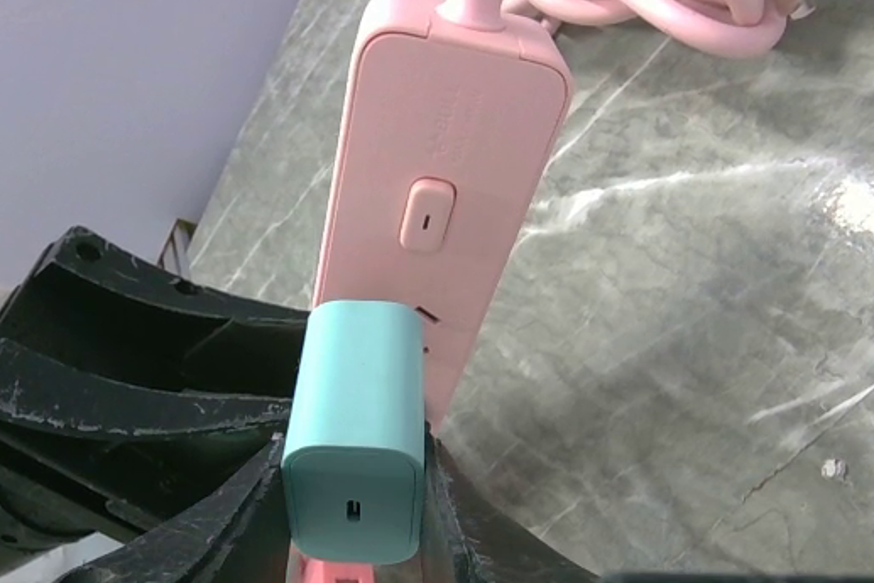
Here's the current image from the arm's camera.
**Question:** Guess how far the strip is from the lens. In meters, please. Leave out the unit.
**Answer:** 0.139

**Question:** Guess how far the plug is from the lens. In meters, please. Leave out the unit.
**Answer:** 0.123

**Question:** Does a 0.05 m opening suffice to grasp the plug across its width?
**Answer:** Yes

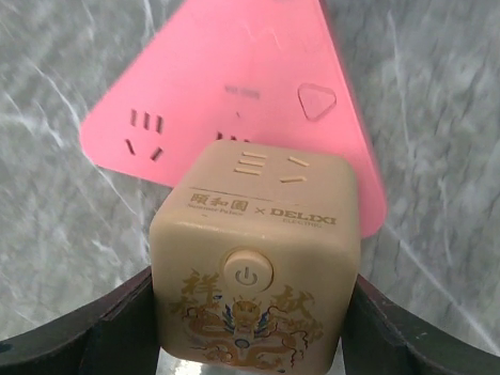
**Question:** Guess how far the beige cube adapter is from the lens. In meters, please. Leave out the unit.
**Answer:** 0.105

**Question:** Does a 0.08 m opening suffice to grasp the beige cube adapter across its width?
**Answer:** Yes

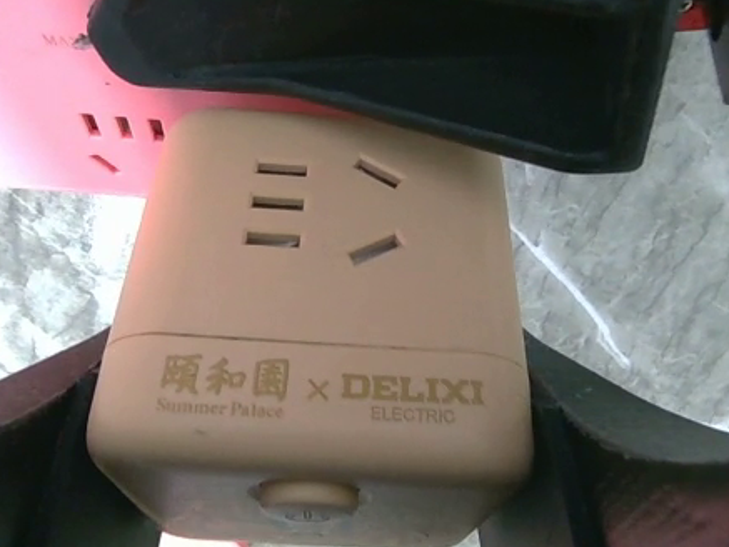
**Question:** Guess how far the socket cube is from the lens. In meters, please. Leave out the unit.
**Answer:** 0.091

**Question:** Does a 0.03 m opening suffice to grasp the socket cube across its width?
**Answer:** No

